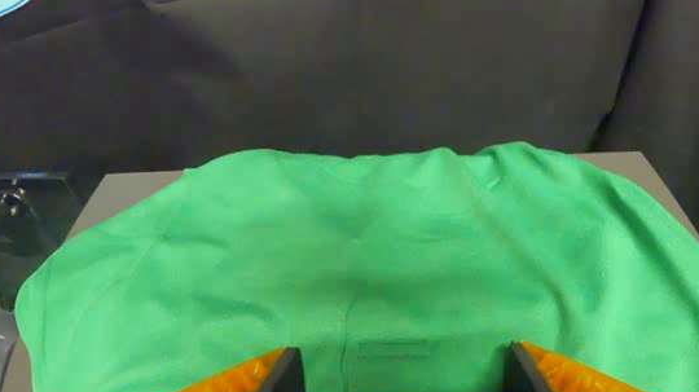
How far would I have to move to get from the green shirt near (399, 269) to the grey bench near (114, 192) in a straight line (inches)? Leave out the unit.
8.8
How far is it from the spot at pixel (690, 148) over to the spot at pixel (145, 283) (inches)? Leave out the unit.
32.5
I need to know which is nearer the camera, the green shirt near (399, 269) or the grey bench near (114, 192).
green shirt
